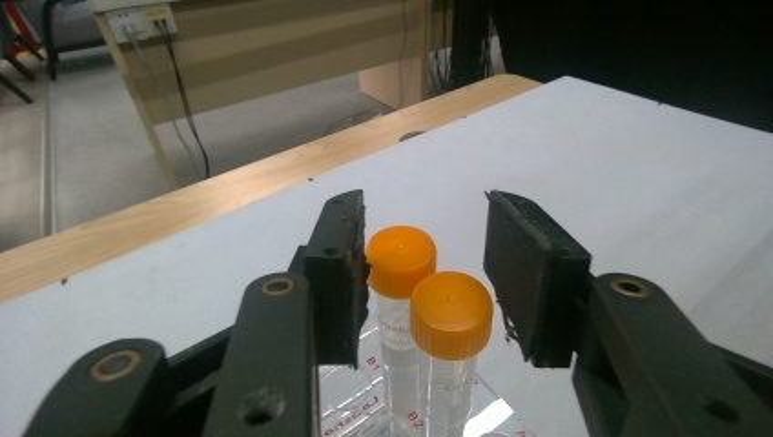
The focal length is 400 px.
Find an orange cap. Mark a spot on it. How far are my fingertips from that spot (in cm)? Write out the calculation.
Where the fingertips would meet: pixel (421, 225), depth ~ 11.2 cm
Orange cap: pixel (453, 306), depth ~ 9.7 cm
Forward = object depth - fingertip depth = 9.7 - 11.2 = -1.5 cm
Right of the fingertips ~ 0.6 cm
Down from the fingertips ~ 2.0 cm
Total distance = sqrt(forward**2 + right**2 + down**2) = sqrt((-1.5)**2 + 0.6**2 + 2.0**2) = 2.6 cm
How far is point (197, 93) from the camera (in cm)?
135.3
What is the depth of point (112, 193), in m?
1.663
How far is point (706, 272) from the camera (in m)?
0.258
